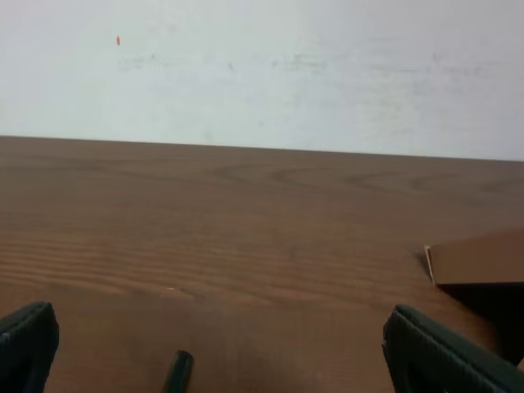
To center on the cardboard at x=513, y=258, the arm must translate right.
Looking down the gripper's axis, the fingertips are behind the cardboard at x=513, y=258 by 0.139 metres.
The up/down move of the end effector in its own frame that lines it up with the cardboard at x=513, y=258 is 0.079 metres down.
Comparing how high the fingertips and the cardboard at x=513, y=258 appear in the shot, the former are lower.
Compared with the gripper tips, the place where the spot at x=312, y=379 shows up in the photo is lower.
